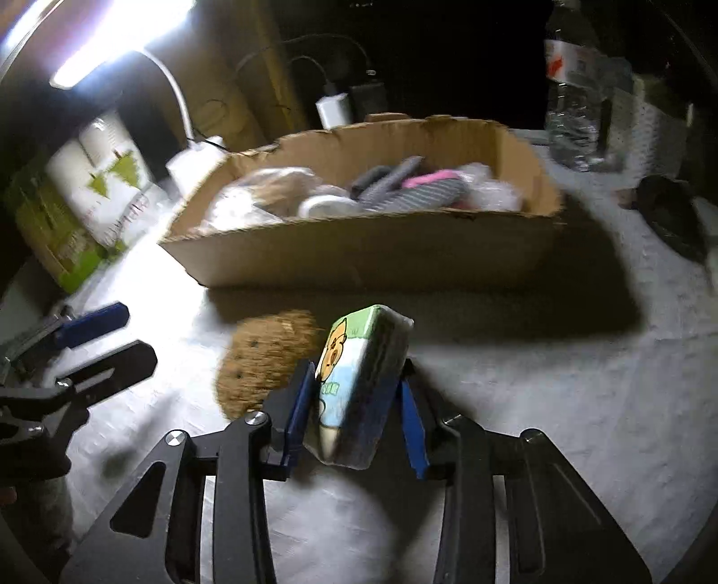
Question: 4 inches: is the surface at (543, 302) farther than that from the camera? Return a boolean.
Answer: true

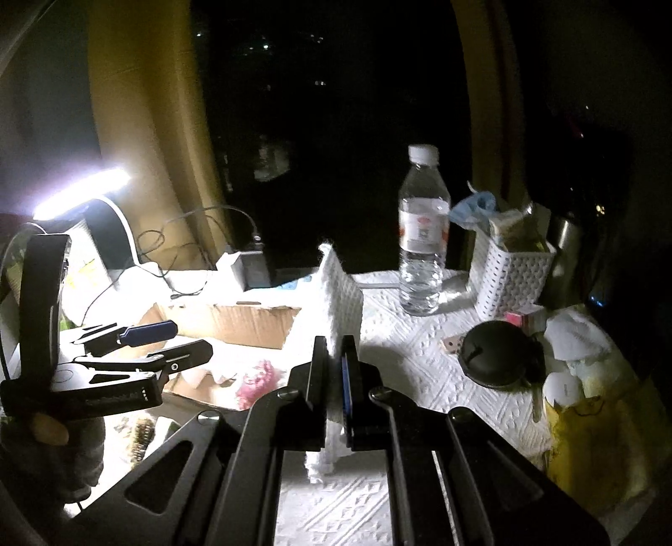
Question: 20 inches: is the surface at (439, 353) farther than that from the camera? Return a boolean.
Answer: false

